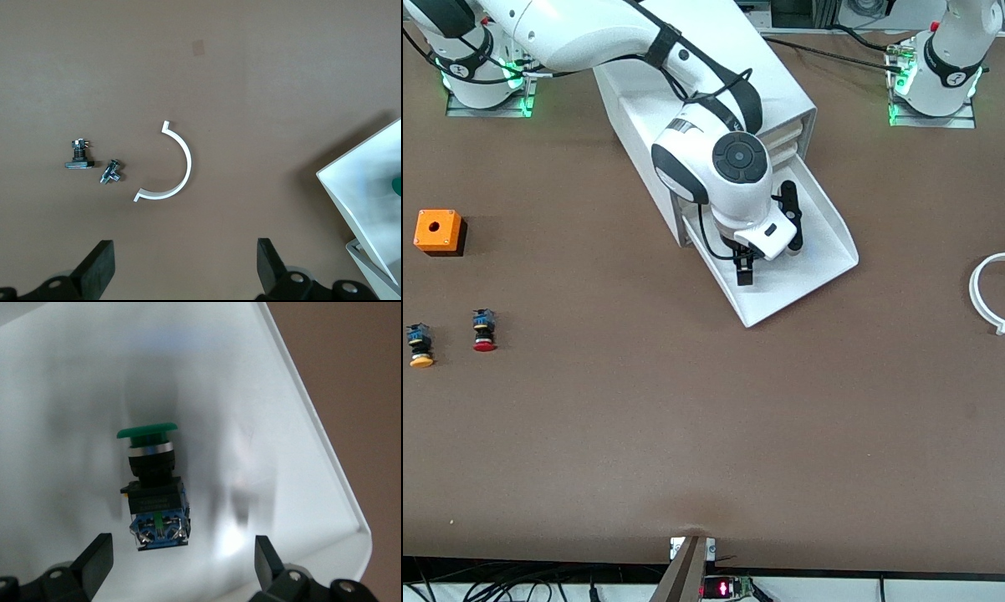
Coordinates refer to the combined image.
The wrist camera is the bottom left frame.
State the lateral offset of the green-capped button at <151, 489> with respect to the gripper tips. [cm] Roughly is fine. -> 2 cm to the left.
